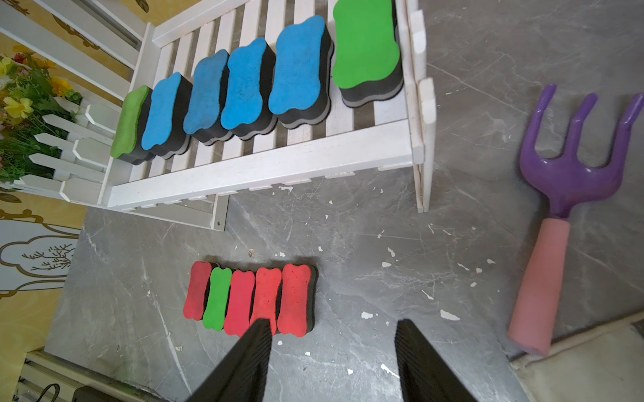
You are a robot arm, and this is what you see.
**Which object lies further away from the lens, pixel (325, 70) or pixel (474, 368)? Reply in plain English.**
That would be pixel (474, 368).

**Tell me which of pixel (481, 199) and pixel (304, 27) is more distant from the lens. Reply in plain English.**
Looks like pixel (481, 199).

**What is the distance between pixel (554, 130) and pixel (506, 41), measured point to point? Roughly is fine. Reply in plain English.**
Somewhere around 114 millimeters.

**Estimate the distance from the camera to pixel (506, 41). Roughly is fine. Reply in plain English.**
That's 257 millimeters.

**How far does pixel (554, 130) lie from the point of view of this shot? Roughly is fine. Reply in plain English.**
Its depth is about 219 millimeters.

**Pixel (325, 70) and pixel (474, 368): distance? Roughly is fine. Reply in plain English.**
My estimate is 258 millimeters.

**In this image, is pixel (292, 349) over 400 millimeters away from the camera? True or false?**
false

